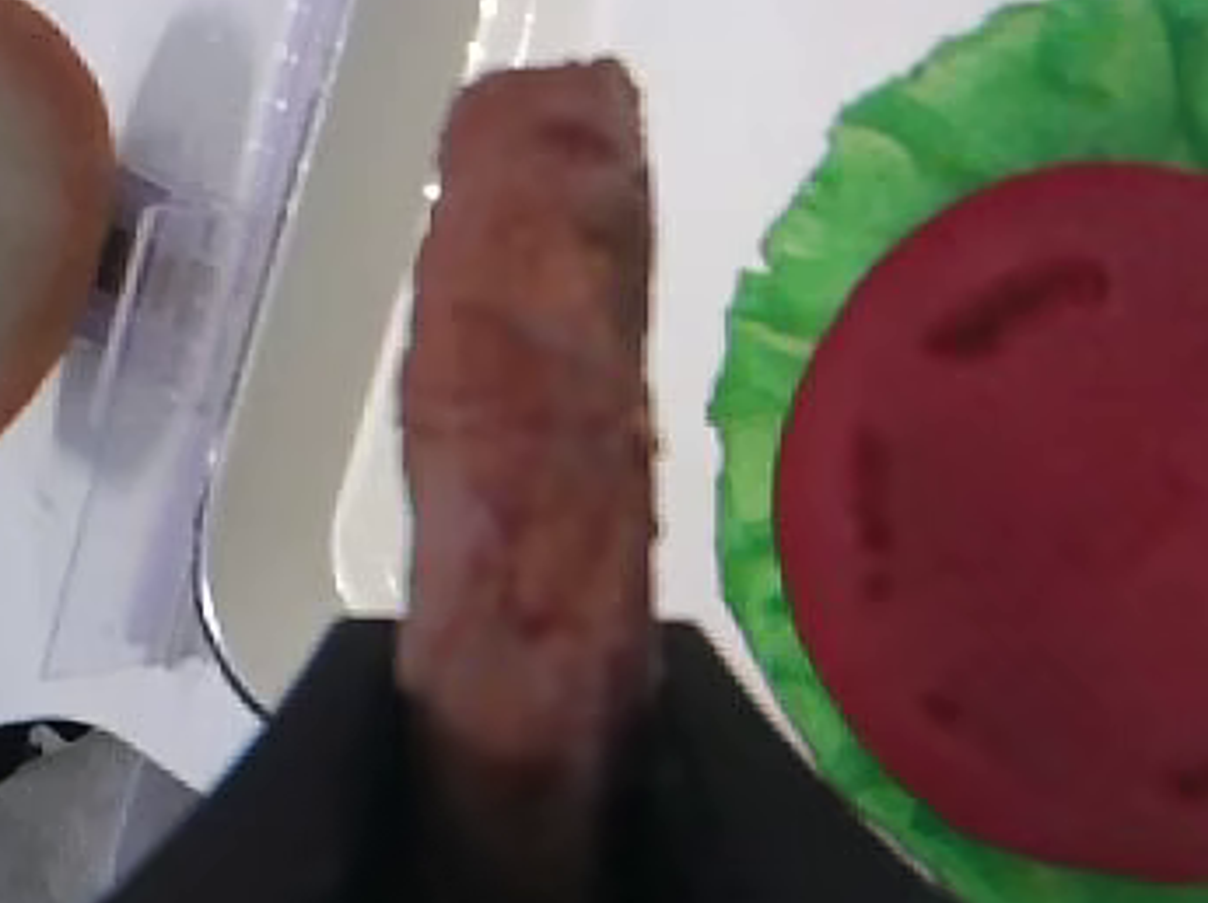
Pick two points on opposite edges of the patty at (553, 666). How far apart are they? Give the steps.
Physical size ≈ 1.6 cm
Edges: (397, 665), (656, 667)
Apparent size = √((656 - 397)² + (667 - 665)²) = 259 px
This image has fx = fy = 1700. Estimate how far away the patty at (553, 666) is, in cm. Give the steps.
Distance = focal length × physical size / apparent size = 1700 × 1.6 / 259 = 10.5 cm
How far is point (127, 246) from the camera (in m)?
0.33
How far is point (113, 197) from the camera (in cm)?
32.0
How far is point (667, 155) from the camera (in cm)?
26.5
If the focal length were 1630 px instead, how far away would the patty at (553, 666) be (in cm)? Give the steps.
Distance = focal length × physical size / apparent size = 1630 × 1.6 / 259 = 10.1 cm
